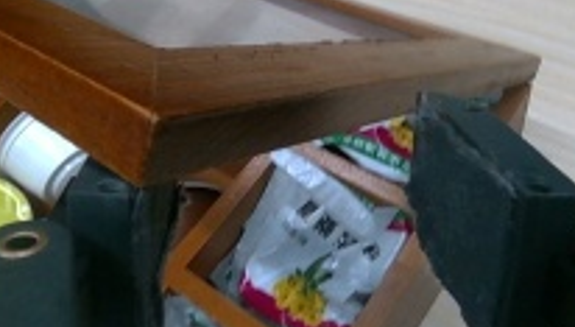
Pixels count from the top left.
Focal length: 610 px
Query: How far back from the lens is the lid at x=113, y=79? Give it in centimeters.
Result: That's 7.3 cm.
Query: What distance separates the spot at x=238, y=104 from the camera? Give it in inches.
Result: About 3.0 in from the camera.
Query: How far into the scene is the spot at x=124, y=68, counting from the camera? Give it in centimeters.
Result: Its depth is about 7.8 cm.
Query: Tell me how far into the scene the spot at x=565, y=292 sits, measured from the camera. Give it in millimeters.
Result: That's 74 mm.
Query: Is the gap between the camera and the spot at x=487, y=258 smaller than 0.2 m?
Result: Yes
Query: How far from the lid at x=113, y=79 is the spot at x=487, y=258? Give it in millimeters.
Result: Estimated: 51 mm.
